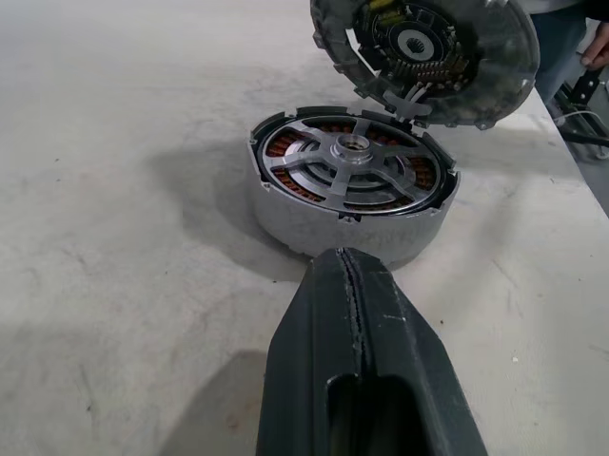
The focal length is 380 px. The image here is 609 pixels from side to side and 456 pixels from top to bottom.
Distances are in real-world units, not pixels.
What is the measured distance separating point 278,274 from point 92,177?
0.315 ft

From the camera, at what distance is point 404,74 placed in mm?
153

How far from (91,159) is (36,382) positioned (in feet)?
0.356

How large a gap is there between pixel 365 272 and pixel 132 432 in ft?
0.224

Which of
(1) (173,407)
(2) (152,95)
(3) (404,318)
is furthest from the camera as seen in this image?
(2) (152,95)

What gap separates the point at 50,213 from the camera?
5.63 inches

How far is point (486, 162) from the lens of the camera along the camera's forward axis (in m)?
0.200

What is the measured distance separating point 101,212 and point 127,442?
89 mm

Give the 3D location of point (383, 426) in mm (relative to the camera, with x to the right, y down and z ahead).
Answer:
(13, 32, 60)

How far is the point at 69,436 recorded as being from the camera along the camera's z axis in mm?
87

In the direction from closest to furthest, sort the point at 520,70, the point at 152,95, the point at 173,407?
1. the point at 173,407
2. the point at 520,70
3. the point at 152,95

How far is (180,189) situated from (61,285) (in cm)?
6.0

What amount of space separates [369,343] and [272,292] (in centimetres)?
6.6

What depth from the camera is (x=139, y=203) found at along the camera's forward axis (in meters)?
0.151

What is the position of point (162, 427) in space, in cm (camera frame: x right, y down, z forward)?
(-3.4, 4.9, 9.1)

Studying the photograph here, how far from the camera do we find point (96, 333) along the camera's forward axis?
0.107 metres

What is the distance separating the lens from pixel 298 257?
0.453 feet

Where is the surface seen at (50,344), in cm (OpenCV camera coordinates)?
(-7.0, 3.2, 10.3)

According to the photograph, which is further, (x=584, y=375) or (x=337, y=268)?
(x=584, y=375)

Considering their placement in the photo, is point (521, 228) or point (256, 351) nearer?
point (256, 351)

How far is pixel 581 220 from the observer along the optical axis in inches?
6.74

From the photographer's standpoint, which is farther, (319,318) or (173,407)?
(173,407)

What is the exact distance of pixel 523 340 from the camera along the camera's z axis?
11.9 centimetres
